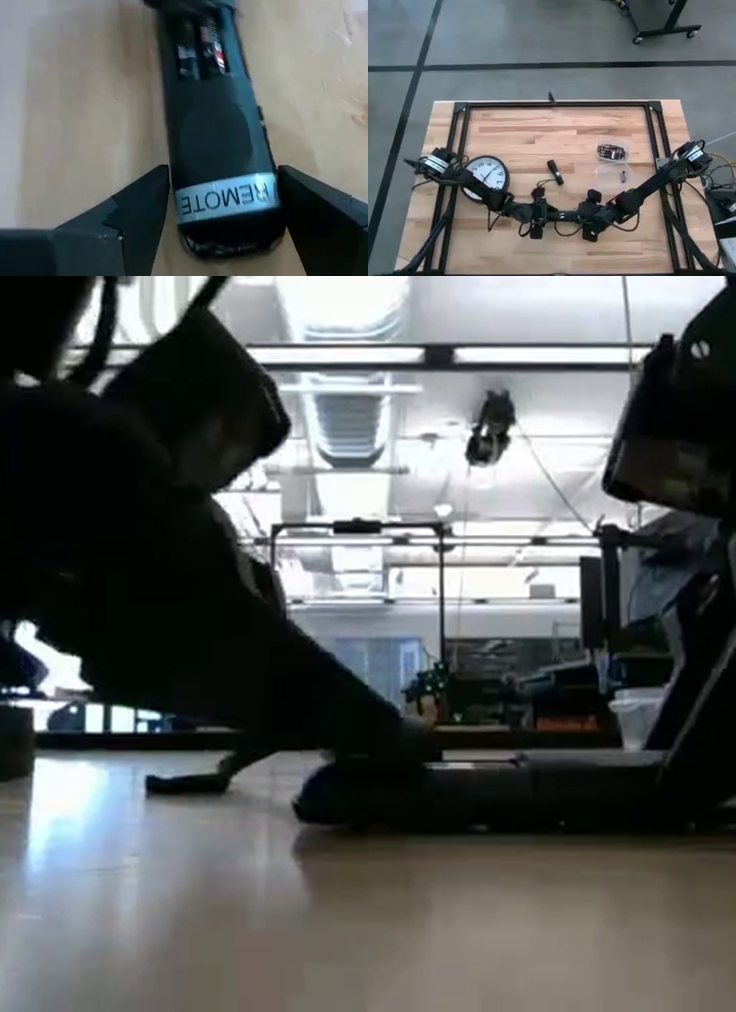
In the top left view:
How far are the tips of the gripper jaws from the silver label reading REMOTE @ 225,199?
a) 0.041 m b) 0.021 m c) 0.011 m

b) 0.021 m

